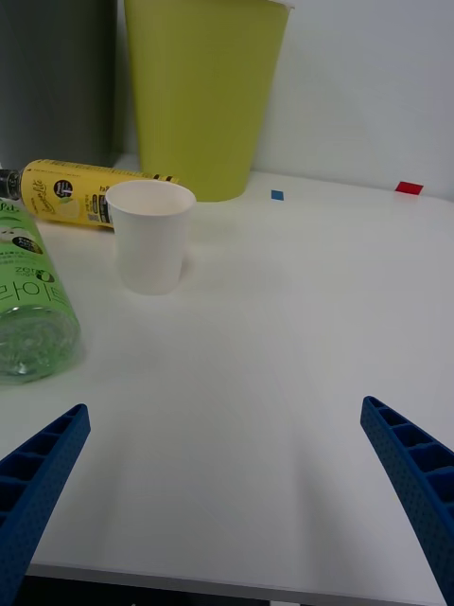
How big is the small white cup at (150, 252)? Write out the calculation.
Physical span ≈ 10.0 cm
Endpoints: (150, 180), (150, 294)
Span in pixels = 294 - 180 = 114 px
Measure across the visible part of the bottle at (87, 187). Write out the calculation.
Physical span ≈ 6.3 cm
Endpoints: (82, 225), (90, 166)
Span in pixels = √((90 - 82)² + (225 - 166)²) = 60 px
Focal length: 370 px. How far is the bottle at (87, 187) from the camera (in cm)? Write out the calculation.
Depth = focal length · physical span / span in pixels = 370 · 6.3 / 60 = 38.9 cm
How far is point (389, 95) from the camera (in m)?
0.570
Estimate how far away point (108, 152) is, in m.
0.554
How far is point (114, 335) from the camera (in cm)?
28.6
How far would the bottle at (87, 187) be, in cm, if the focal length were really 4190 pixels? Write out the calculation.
Depth = focal length · physical span / span in pixels = 4190 · 6.3 / 60 = 439.9 cm
